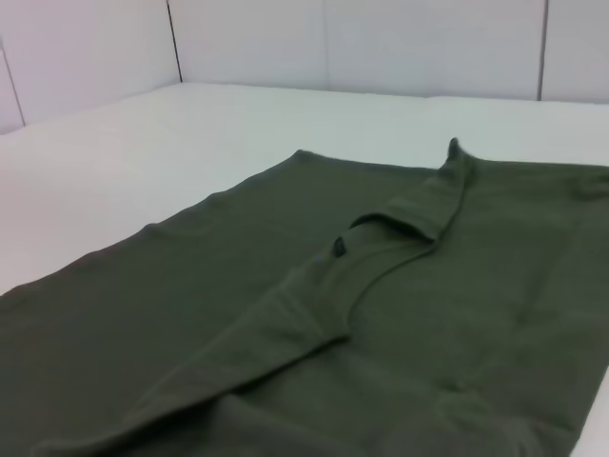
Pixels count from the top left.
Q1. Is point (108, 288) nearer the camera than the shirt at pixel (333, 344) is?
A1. Nope.

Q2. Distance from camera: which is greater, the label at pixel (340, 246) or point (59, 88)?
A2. Point (59, 88).

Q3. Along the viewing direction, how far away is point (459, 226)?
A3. 49.4cm.

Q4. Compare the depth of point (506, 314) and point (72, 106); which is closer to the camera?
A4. Point (506, 314).

